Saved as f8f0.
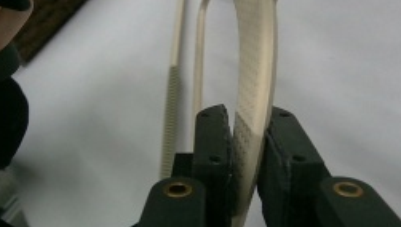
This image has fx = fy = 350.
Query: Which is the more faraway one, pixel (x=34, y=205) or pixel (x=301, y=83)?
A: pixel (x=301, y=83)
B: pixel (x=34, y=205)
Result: B
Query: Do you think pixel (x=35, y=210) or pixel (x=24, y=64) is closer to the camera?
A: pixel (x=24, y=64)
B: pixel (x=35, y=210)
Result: B
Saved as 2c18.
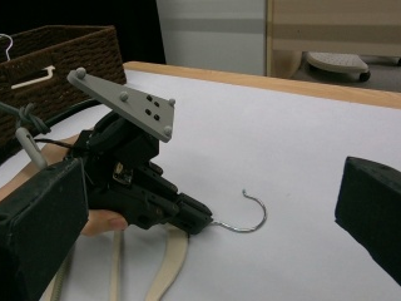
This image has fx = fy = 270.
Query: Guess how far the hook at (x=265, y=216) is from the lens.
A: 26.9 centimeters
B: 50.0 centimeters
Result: A
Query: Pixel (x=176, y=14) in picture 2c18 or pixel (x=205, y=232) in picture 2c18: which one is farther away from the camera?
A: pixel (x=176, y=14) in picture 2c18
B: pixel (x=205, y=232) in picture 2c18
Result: A
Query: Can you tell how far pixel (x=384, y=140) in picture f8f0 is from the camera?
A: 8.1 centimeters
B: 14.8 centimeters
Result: B
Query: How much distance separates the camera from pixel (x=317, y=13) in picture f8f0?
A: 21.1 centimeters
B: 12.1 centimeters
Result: A
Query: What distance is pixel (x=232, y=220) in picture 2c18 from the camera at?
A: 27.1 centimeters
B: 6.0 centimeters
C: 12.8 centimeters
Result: A
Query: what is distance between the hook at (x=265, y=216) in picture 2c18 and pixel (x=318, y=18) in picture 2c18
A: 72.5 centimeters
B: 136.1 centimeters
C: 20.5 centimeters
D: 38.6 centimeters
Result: B
